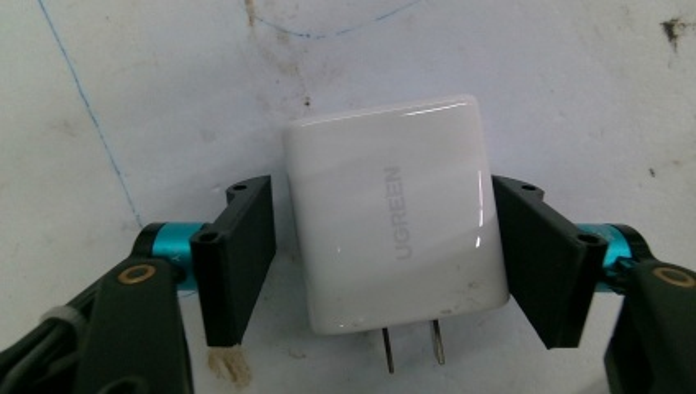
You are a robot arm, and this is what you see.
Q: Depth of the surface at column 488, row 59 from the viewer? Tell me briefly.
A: Roughly 10.6 centimetres from the viewpoint.
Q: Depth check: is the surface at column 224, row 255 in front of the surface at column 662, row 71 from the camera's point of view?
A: Yes.
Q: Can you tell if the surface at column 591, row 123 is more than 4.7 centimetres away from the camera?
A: Yes.
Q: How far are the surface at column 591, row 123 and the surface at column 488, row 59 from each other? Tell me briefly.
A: Somewhere around 3.6 centimetres.
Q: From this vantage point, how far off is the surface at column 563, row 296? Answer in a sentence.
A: The camera is 6.5 centimetres from the surface at column 563, row 296.
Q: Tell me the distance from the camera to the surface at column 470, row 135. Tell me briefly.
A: About 8.2 centimetres.
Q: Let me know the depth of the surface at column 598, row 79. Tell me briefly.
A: Depth: 10.6 centimetres.
